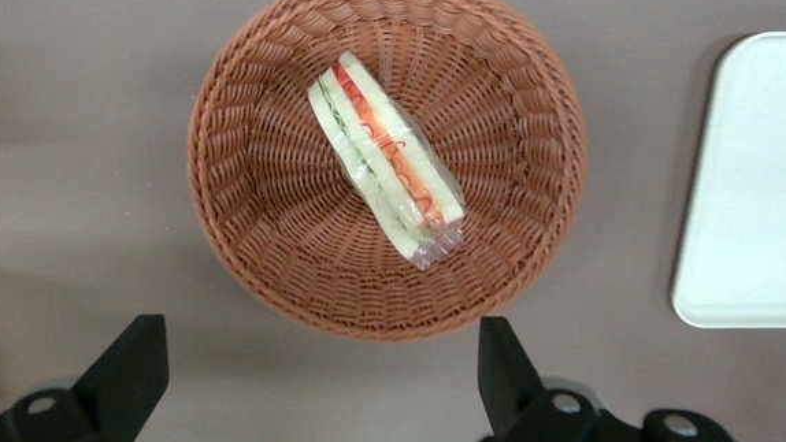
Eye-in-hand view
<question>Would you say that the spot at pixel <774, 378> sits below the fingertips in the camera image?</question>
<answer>yes</answer>
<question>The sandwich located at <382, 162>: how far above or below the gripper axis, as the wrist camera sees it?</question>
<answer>up by 1.6 cm</answer>
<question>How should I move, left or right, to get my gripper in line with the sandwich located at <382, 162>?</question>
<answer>right</answer>
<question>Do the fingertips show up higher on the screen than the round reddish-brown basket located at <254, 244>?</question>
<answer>no</answer>
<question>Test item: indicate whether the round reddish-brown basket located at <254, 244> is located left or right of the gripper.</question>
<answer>left</answer>
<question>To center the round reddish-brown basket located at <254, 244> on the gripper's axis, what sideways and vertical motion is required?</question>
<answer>left by 7.8 cm, down by 6.6 cm</answer>
